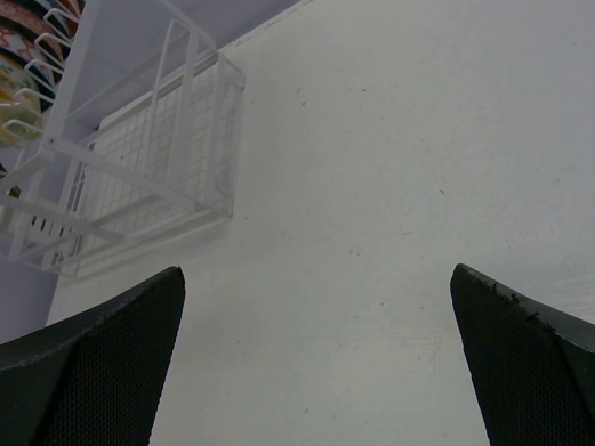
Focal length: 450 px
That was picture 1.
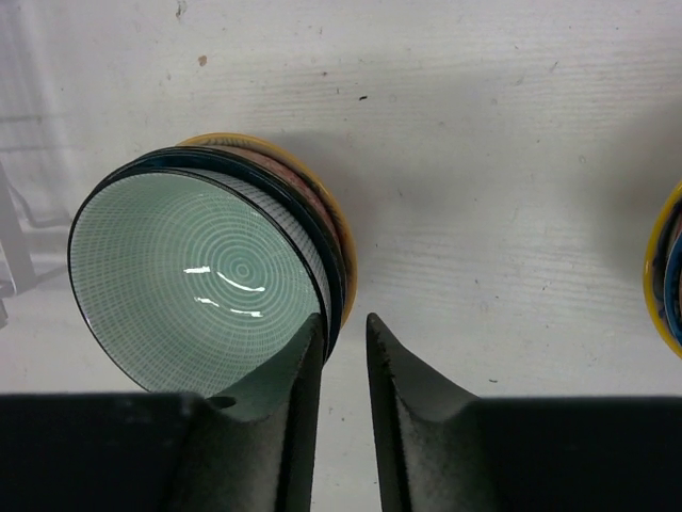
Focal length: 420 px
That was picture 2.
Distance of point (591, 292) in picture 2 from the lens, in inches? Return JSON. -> {"answer_in": 8.7}
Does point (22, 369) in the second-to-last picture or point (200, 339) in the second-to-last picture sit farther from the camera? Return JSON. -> {"answer": "point (200, 339) in the second-to-last picture"}
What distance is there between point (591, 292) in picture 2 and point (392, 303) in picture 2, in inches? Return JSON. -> {"answer_in": 4.2}
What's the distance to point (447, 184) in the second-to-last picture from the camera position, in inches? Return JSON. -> {"answer_in": 16.5}
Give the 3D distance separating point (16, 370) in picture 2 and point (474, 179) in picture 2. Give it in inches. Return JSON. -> {"answer_in": 16.1}
